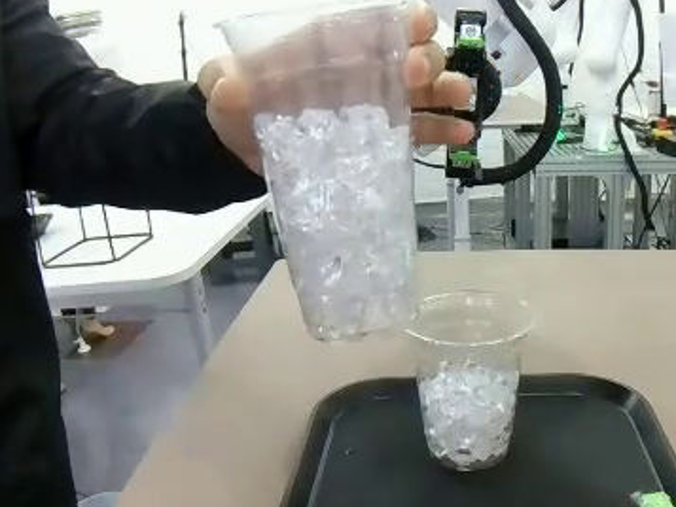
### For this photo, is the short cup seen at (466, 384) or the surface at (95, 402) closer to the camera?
Comparing the short cup seen at (466, 384) with the surface at (95, 402), the nearer to the camera is the short cup seen at (466, 384).

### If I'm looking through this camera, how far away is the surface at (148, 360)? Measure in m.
The estimated depth of the surface at (148, 360) from the camera is 2.819 m.

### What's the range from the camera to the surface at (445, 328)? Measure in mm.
The surface at (445, 328) lies at roughly 466 mm from the camera.

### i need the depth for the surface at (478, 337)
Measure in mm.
The surface at (478, 337) lies at roughly 463 mm from the camera.

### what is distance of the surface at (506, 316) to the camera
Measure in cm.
The range from the camera to the surface at (506, 316) is 46.5 cm.

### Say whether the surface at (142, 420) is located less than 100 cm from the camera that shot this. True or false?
False.

